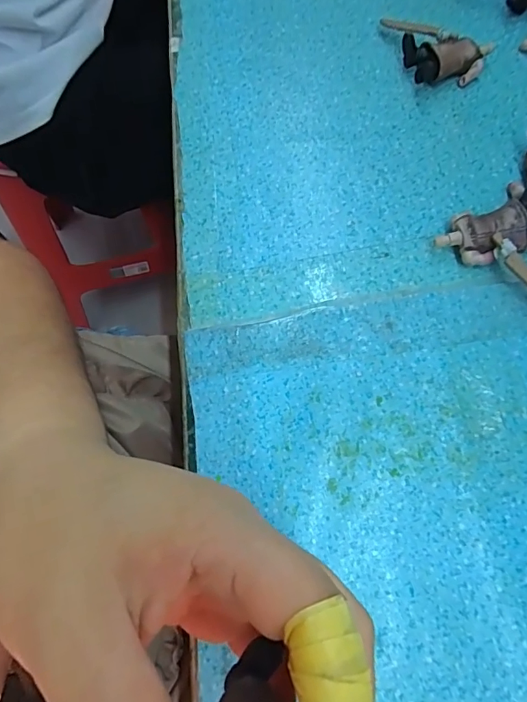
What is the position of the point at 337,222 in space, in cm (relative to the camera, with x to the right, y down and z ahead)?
(4.5, -7.8, 27.0)

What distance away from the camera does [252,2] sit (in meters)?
0.34

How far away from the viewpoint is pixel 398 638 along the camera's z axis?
0.626 ft

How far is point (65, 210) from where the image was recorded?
97.9cm

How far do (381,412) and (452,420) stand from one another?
35 millimetres

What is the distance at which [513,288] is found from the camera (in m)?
0.25

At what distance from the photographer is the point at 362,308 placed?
0.25 metres

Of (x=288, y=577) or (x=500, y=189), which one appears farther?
(x=500, y=189)

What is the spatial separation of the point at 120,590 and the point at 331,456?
0.13 metres

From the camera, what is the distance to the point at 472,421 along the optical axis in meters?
0.22

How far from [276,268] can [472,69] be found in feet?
0.65

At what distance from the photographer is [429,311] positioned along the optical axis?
0.804ft

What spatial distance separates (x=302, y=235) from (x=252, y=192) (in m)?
0.04

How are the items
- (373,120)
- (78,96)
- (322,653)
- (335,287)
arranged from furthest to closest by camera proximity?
1. (78,96)
2. (373,120)
3. (335,287)
4. (322,653)

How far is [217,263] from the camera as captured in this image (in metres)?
0.26

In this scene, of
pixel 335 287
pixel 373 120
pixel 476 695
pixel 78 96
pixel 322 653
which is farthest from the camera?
pixel 78 96

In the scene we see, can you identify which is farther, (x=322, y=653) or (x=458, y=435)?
(x=458, y=435)

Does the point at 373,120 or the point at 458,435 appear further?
the point at 373,120

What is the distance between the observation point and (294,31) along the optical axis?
33.0 cm

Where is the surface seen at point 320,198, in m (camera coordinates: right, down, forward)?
(0.035, -0.095, 0.276)

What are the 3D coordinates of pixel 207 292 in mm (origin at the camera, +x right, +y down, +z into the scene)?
(-32, -34, 256)

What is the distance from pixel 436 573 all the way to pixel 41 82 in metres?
0.57

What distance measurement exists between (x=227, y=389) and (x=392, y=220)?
5.61 inches
